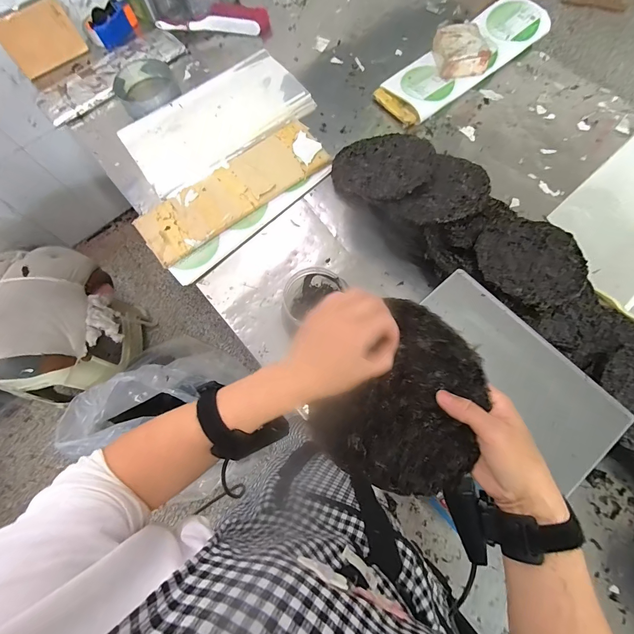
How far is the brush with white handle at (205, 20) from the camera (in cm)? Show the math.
Edges: (156, 15), (270, 23)
Actual size ≈ 37.4 cm
Size in the image = √((270 - 156)² + (23 - 15)²) = 114 px
Focal length ≈ 340 px
Distance from the camera = focal length · actual size / size in the image = 340 · 37.4 / 114 = 111.5 cm
